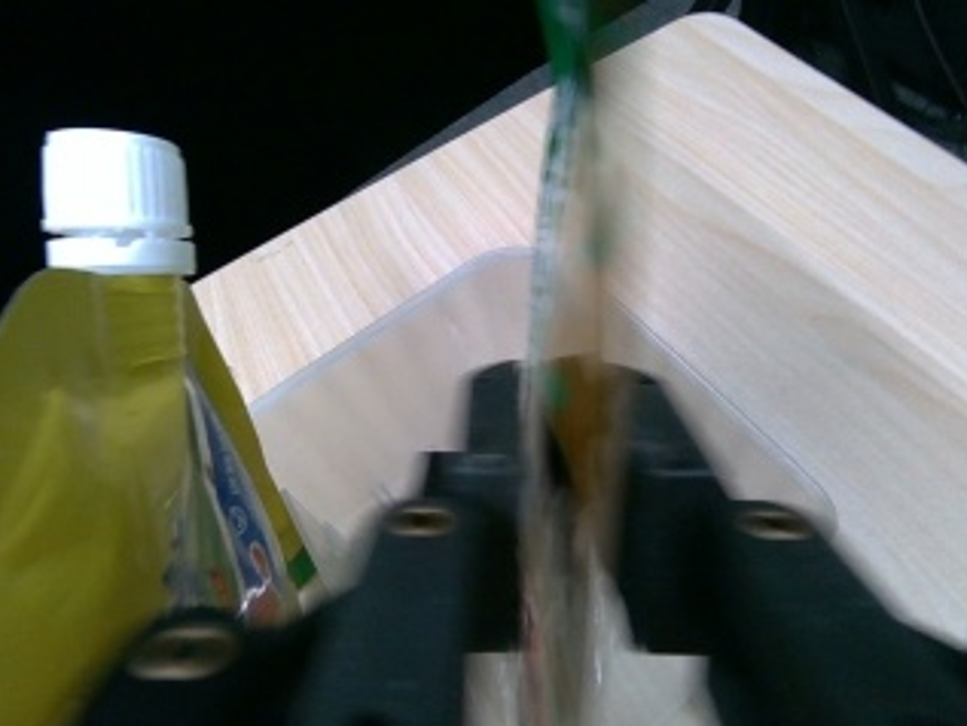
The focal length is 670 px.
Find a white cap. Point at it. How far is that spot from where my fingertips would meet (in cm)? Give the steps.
Where the fingertips would meet: pixel (546, 405), depth ≈ 11.2 cm
White cap: pixel (117, 196), depth ≈ 9.8 cm
Ahead = object depth - fingertip depth = 9.8 - 11.2 = -1.4 cm
Right of the fingertips ≈ -6.5 cm
Down from the fingertips ≈ -3.2 cm
Straight-line distance = sqrt(ahead^2 + right^2 + down^2) = sqrt((-1.4)^2 + (-6.5)^2 + (-3.2)^2) = 7.4 cm
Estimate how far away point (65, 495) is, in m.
0.08
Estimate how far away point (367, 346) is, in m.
0.20
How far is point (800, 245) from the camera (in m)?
0.31
